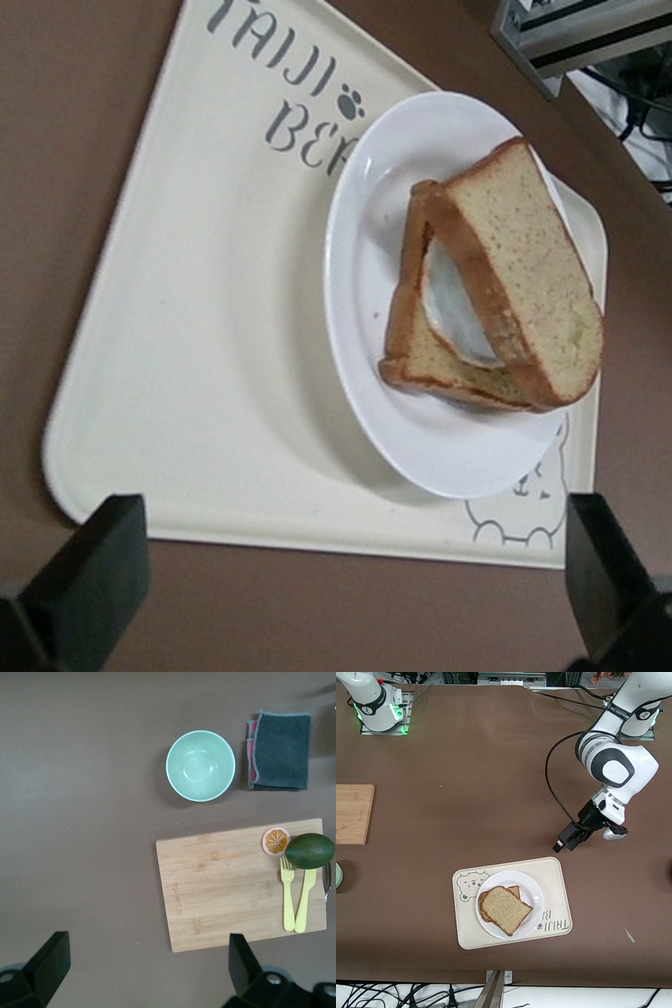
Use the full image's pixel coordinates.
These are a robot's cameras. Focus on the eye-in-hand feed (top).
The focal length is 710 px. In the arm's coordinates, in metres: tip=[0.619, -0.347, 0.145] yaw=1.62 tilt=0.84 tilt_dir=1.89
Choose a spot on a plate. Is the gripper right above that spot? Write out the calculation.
Plate: at (361, 324)
Spot straight below the gripper: (87, 443)
Error right in the image ≈ 0.145 m
Error up in the image ≈ 0.042 m
Image right, in the arm's axes = (cos(yaw), sin(yaw)) = (cos(1.62), sin(1.62)) = (-0.049, 0.999)
Image up, in the arm's axes = (-sin(yaw), cos(yaw)) = (-0.999, -0.049)
Move = error right * image right + error up * image up = 0.145 * (-0.049, 0.999) + 0.042 * (-0.999, -0.049) = (-0.049, 0.143) m
Target = tip + move = (0.619, -0.347) + (-0.049, 0.143) = (0.570, -0.204) m
Length of the move = sqrt((-0.049)^2 + 0.143^2) = 0.151 m
Lined up (within 0.02 m)? 0.151 >= 0.02, so no
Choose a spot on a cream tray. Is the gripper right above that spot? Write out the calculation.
Cream tray: at (196, 324)
Spot straight below the gripper: (87, 443)
Error right in the image ≈ 0.047 m
Error up in the image ≈ 0.044 m
Image right, in the arm's axes = (cos(yaw), sin(yaw)) = (cos(1.62), sin(1.62)) = (-0.049, 0.999)
Image up, in the arm's axes = (-sin(yaw), cos(yaw)) = (-0.999, -0.049)
Move = error right * image right + error up * image up = 0.047 * (-0.049, 0.999) + 0.044 * (-0.999, -0.049) = (-0.046, 0.045) m
Target = tip + move = (0.619, -0.347) + (-0.046, 0.045) = (0.573, -0.302) m
Length of the move = sqrt((-0.046)^2 + 0.045^2) = 0.064 m
Lined up (within 0.02 m)? 0.064 >= 0.02, so no
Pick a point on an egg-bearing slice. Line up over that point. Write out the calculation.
Egg-bearing slice: at (444, 317)
Spot straight below the gripper: (87, 443)
Error right in the image ≈ 0.184 m
Error up in the image ≈ 0.045 m
Image right, in the arm's axes = (cos(yaw), sin(yaw)) = (cos(1.62), sin(1.62)) = (-0.049, 0.999)
Image up, in the arm's axes = (-sin(yaw), cos(yaw)) = (-0.999, -0.049)
Move = error right * image right + error up * image up = 0.184 * (-0.049, 0.999) + 0.045 * (-0.999, -0.049) = (-0.054, 0.182) m
Target = tip + move = (0.619, -0.347) + (-0.054, 0.182) = (0.565, -0.165) m
Length of the move = sqrt((-0.054)^2 + 0.182^2) = 0.190 m
Lined up before moving (within 0.02 m)? 0.190 >= 0.02, so no
